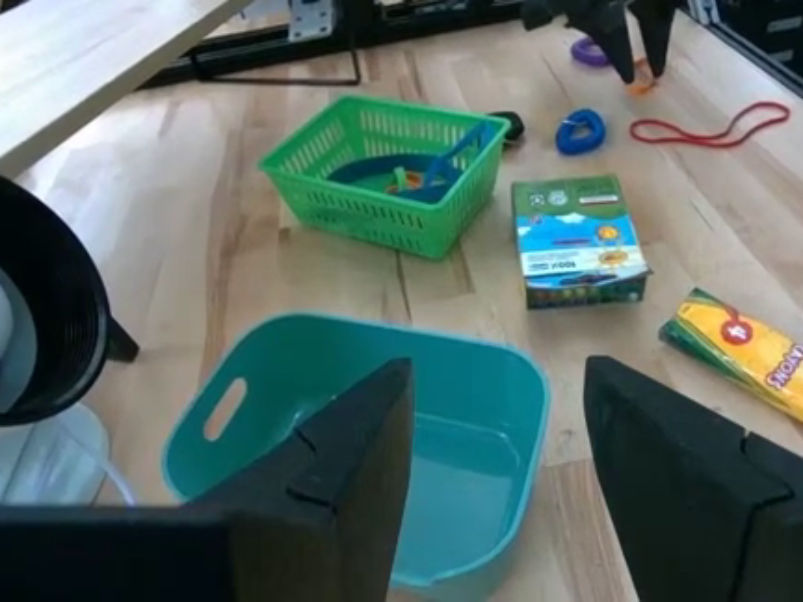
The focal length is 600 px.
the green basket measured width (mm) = 157
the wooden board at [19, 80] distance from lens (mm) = 358
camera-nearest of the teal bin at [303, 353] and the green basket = teal bin
